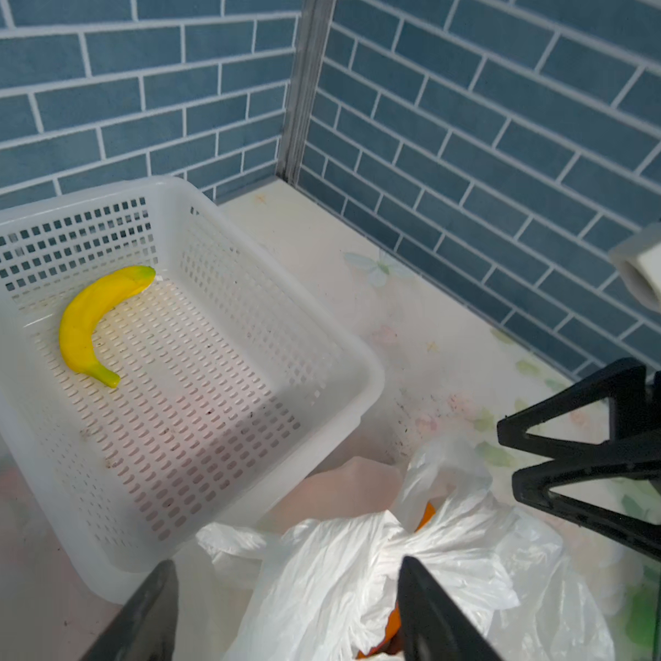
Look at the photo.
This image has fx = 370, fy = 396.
- camera range to the white basket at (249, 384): 41.6 cm
- the banana left-right relation to gripper: left
- forward gap from fingertips along the gripper's pointing direction to the banana: 36.0 cm
- the white basket horizontal side vs hand: left
